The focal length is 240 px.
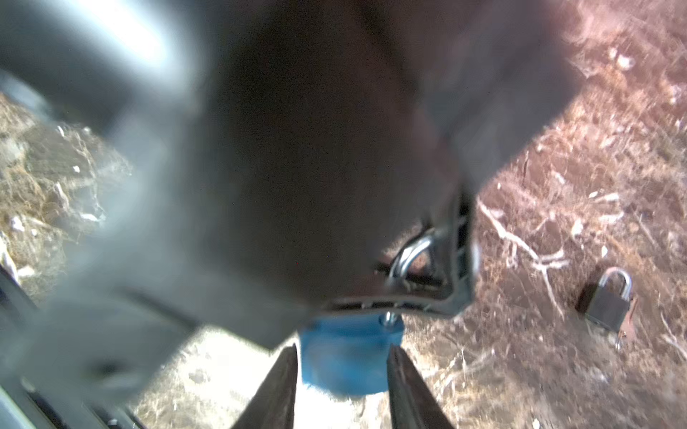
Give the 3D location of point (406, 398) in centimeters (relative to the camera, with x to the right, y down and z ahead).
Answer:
(1.8, 4.5, 6.5)

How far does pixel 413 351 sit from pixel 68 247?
31.9cm

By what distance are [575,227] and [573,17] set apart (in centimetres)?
19.7

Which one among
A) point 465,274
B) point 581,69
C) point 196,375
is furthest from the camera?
point 581,69

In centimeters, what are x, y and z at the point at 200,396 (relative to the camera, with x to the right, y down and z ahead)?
(-12.0, 13.9, 20.6)

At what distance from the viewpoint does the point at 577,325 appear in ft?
0.704

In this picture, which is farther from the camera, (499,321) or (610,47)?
(610,47)

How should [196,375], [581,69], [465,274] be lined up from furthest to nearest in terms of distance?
[581,69] → [196,375] → [465,274]

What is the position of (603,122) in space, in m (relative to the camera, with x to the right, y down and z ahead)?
(0.253, -0.090, 0.231)

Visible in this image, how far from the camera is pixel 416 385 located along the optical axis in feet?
0.230

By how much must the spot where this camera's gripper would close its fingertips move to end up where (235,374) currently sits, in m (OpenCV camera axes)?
(-0.089, 0.072, 0.113)

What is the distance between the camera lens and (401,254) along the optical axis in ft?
0.293

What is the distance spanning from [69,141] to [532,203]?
0.435 meters

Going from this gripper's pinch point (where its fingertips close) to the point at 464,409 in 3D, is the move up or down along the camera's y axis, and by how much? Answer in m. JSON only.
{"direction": "down", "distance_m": 0.101}

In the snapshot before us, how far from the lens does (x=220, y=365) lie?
208mm

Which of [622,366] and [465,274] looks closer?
[465,274]

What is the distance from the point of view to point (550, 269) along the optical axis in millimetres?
218

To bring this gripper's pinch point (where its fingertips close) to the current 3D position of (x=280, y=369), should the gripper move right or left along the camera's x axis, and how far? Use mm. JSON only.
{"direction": "left", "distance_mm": 18}

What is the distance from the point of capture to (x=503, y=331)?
0.213 metres

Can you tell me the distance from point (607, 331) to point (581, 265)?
2.26 inches

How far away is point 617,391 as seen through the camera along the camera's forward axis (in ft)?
0.689

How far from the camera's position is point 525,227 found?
0.726 ft

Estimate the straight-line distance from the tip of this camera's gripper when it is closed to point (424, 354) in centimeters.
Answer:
15.0

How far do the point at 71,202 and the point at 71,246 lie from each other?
1.47 inches

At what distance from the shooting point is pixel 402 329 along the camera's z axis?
0.342ft

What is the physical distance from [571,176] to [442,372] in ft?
0.684

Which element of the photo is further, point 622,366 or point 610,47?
point 610,47
